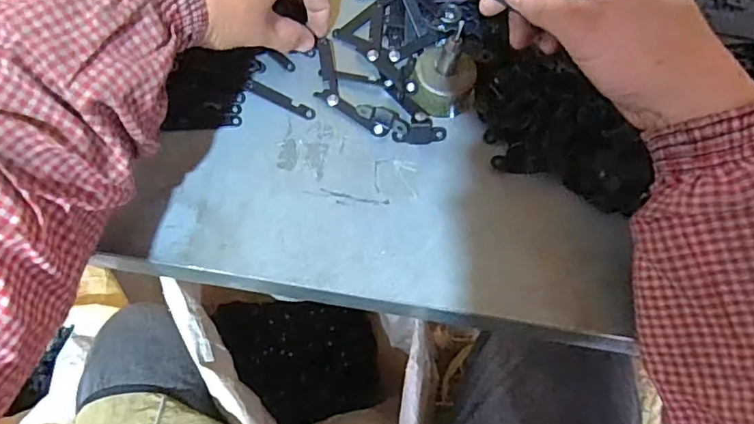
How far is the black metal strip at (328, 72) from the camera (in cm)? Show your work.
Opposite edges: (322, 38), (335, 106)
Real span ≈ 4.7 cm
Span in pixels = sqrt((335 - 322)^2 + (106 - 38)^2) = 69 px
Focal length ≈ 540 px
Distance = focal length * real span / span in pixels = 540 * 4.7 / 69 = 36.8 cm
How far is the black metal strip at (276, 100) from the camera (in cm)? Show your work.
Opposite edges: (246, 83), (315, 116)
Real span ≈ 5.1 cm
Span in pixels = sqrt((315 - 246)^2 + (116 - 83)^2) = 76 px
Distance = focal length * real span / span in pixels = 540 * 5.1 / 76 = 36.2 cm
